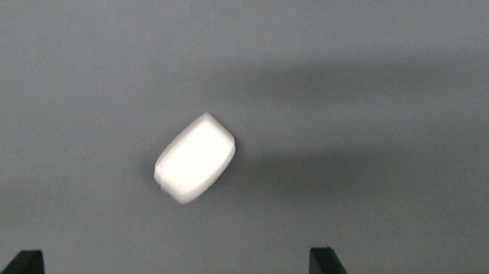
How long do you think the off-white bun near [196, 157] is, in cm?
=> 6.9
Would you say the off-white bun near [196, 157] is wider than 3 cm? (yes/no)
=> yes
